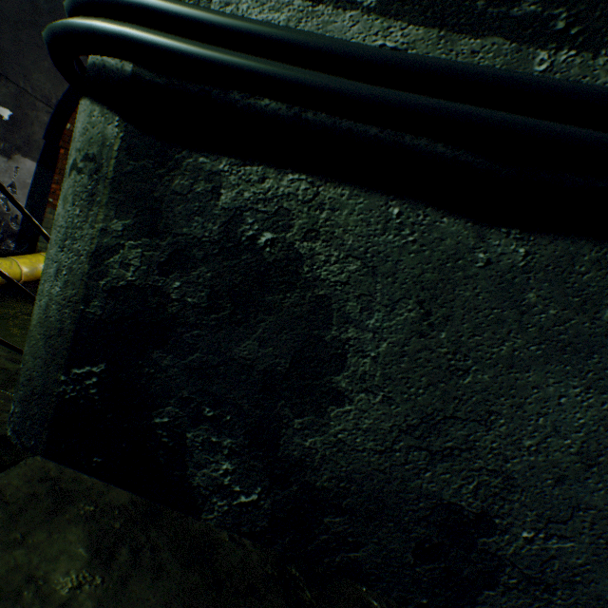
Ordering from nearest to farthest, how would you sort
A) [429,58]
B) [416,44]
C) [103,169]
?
1. [429,58]
2. [416,44]
3. [103,169]

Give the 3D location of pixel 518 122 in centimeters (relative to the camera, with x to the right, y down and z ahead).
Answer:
(40, -34, 57)

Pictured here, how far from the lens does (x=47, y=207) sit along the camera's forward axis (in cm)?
567

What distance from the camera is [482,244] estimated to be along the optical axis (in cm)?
68

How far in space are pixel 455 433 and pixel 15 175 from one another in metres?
7.13

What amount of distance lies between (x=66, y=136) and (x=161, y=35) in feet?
22.3

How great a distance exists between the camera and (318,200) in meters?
0.71

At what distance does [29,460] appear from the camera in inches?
31.6

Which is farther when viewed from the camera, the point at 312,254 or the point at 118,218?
the point at 118,218

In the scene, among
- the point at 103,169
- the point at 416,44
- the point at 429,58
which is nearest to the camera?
the point at 429,58

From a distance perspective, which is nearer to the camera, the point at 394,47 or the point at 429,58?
the point at 429,58

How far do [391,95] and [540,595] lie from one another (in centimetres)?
110

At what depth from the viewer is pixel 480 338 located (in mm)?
679

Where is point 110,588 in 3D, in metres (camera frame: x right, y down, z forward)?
(-0.37, 0.54, 0.57)

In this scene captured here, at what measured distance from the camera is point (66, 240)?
80 centimetres

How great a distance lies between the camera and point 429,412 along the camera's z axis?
2.31ft

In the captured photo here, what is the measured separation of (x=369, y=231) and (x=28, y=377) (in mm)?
987

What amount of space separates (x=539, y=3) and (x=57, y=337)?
1360 mm

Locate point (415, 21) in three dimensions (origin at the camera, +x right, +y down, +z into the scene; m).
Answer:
(0.24, -0.62, 0.66)

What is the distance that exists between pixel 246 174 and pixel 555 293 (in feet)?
2.41

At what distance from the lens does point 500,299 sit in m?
0.67

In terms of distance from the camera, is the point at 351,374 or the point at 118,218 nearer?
the point at 351,374

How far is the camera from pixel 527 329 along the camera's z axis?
658 mm
